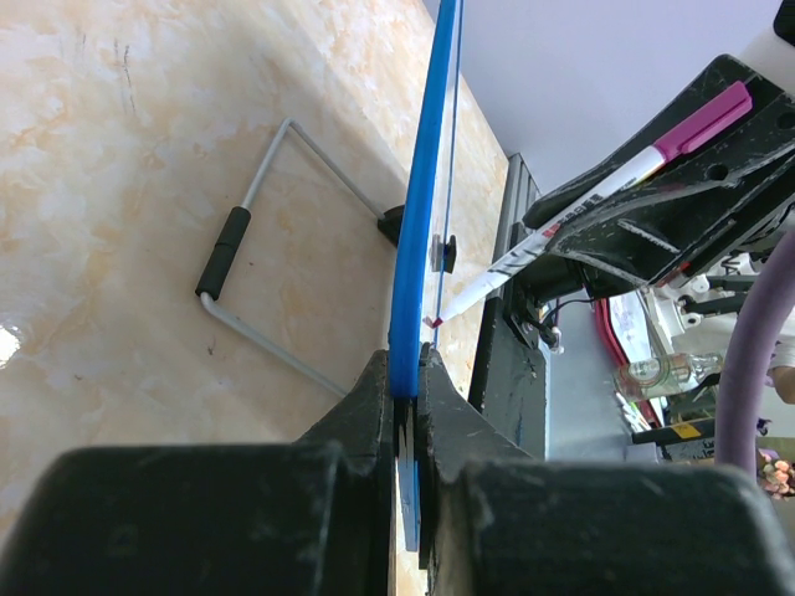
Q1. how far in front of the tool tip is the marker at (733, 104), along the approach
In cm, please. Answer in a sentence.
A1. Along the gripper's pointing direction, the marker at (733, 104) lies ahead of the fingertips by 11.4 cm.

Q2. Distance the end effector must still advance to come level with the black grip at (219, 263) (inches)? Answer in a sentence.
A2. The gripper's remaining advance to be level with the black grip at (219, 263) is 3.0 in.

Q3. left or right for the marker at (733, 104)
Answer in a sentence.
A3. In this image, the marker at (733, 104) sits on the gripper's right.

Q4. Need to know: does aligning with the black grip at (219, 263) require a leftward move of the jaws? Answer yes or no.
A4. Yes.

